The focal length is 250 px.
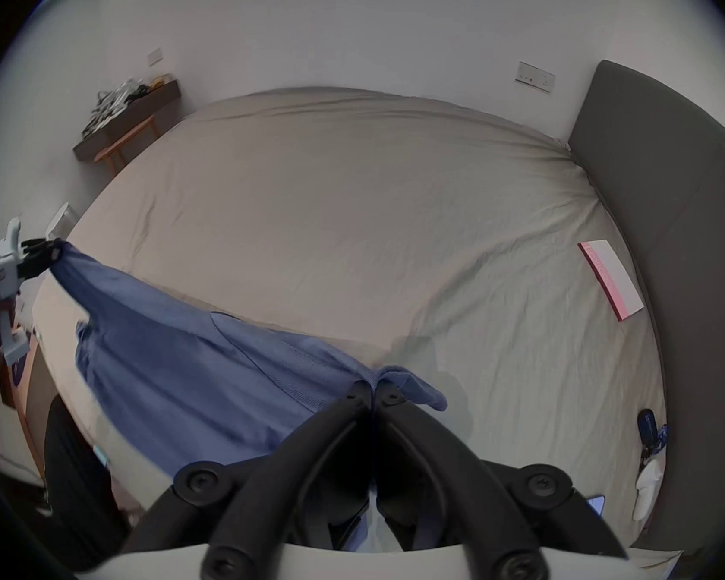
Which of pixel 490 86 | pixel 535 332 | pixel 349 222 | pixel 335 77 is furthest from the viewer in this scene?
pixel 335 77

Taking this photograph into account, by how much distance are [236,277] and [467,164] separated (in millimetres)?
608

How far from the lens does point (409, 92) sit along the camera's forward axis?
839 mm

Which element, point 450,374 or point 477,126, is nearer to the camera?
point 450,374

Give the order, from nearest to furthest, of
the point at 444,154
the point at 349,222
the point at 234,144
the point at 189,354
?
the point at 189,354
the point at 349,222
the point at 444,154
the point at 234,144

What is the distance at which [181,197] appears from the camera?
50.9 cm

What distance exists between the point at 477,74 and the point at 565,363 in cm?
110.3

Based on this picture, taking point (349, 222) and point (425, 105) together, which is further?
point (425, 105)

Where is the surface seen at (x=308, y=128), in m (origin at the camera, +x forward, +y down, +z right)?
(0.661, -0.514, -0.179)

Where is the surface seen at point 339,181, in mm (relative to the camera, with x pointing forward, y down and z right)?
(503, -238, -53)

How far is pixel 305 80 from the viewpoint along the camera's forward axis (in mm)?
882

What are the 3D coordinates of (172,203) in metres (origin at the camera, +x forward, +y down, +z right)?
(0.498, -0.222, -0.510)

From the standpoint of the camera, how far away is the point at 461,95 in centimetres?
78.0

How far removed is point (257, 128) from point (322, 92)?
1.360ft

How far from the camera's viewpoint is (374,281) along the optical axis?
374mm

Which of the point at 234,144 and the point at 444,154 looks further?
the point at 234,144

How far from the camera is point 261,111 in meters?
0.785

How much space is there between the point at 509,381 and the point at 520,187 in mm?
503

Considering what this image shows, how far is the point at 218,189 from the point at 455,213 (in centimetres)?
55.9

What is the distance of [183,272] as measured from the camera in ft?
1.270

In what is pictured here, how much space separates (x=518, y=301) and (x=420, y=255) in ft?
0.609

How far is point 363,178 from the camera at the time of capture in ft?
1.668

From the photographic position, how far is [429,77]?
754mm
